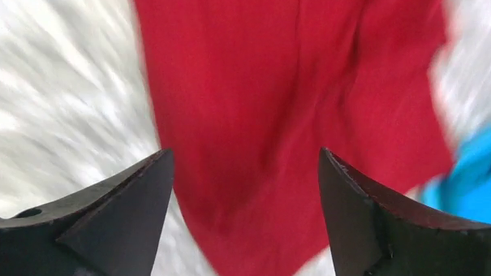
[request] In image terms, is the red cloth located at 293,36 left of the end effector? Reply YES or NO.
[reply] NO
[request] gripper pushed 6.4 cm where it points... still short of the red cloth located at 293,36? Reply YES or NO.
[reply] YES
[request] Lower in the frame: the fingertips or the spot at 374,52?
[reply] the fingertips
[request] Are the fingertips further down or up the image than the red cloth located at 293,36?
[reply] down
